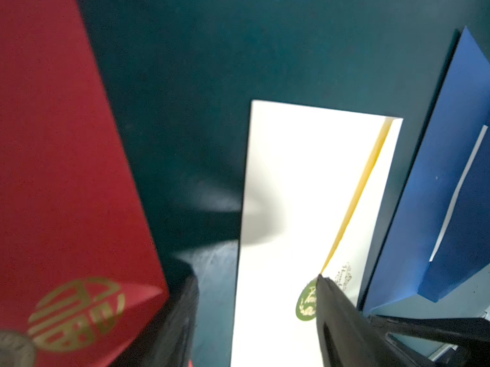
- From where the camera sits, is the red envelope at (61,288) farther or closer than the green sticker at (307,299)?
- Closer.
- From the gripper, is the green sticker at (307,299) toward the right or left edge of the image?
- Right.
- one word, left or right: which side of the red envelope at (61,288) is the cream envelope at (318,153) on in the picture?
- Right.
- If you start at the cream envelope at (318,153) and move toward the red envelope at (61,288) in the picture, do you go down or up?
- Down.
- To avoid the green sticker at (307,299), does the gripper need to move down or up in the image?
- Up.
